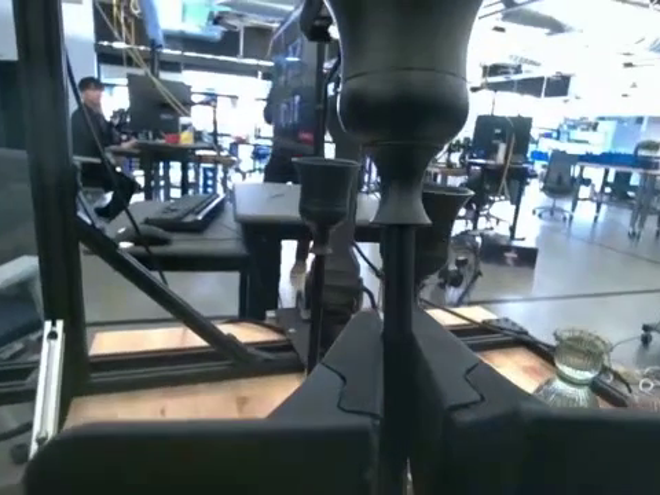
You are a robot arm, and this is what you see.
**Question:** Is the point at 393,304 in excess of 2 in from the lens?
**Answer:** Yep.

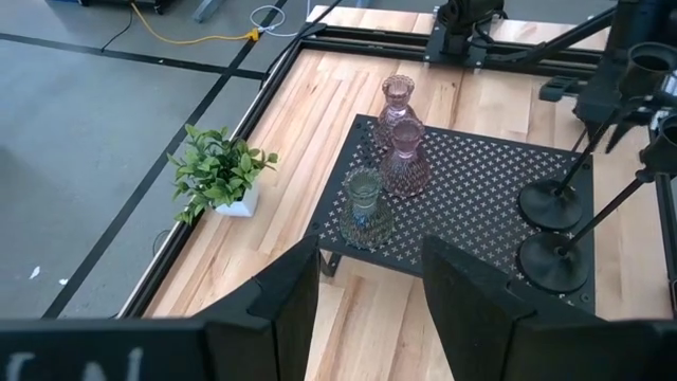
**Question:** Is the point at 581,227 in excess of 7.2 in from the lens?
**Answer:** Yep.

